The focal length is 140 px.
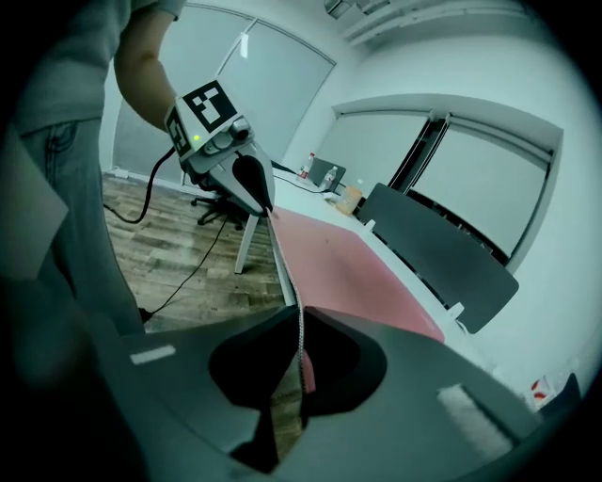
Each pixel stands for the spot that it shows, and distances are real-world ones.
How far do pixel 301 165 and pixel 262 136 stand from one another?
0.628m

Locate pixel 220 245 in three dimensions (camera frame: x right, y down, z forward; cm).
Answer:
(-73.5, 7.2, 114.6)

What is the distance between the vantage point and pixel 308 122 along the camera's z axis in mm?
1513

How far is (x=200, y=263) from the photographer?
900mm

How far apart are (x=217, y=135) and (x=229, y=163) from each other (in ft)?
0.130

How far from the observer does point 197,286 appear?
763 mm

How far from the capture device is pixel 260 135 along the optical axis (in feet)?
4.777

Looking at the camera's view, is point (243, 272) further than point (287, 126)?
No

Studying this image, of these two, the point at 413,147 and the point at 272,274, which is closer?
the point at 413,147

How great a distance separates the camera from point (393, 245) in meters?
0.595

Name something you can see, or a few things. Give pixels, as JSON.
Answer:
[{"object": "grey divider panel", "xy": [443, 249]}]

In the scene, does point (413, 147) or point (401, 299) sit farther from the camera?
point (413, 147)

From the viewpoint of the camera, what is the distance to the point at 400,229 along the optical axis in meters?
0.578

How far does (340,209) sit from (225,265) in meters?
0.933

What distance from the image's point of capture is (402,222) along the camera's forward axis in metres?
0.574

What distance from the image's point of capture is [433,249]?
1.445 ft

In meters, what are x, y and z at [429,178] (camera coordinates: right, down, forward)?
(0.770, -0.360, 0.664)

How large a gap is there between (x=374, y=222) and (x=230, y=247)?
1155 millimetres
